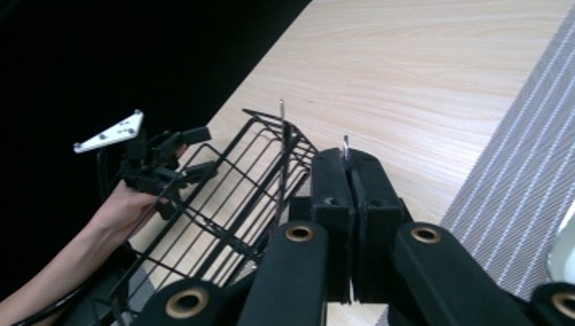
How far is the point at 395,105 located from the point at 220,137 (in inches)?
12.81

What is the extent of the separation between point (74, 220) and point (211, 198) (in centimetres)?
88.5

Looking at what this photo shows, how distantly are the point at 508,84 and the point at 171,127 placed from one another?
112.1 centimetres

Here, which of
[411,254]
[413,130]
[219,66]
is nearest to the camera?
[411,254]

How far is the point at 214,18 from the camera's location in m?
1.221

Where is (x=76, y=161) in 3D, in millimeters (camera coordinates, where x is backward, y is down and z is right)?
(-1119, -6, -659)

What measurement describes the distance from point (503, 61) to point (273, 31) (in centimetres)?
113.0

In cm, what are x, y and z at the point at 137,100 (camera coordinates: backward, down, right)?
(-116.4, -20.7, -49.3)

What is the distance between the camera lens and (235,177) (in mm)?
531

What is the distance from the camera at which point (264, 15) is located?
1.325 meters

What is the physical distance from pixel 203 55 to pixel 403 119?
1004 mm

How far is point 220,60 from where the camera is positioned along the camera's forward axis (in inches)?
50.46

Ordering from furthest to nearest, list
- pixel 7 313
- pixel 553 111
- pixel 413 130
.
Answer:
pixel 7 313
pixel 413 130
pixel 553 111

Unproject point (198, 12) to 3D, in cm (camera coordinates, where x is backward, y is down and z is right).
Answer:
(-118.3, -51.4, -30.3)

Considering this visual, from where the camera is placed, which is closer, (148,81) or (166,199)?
(166,199)

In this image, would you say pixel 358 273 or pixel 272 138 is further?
pixel 272 138

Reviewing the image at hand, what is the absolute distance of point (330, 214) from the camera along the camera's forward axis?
7.9cm

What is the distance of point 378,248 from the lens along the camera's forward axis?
0.078 metres

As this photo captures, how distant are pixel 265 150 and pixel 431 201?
259mm

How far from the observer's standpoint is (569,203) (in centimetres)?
25.2

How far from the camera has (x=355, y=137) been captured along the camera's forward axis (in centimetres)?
42.9

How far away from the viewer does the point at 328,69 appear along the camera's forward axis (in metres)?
0.550

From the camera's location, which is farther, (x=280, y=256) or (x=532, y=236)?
(x=532, y=236)
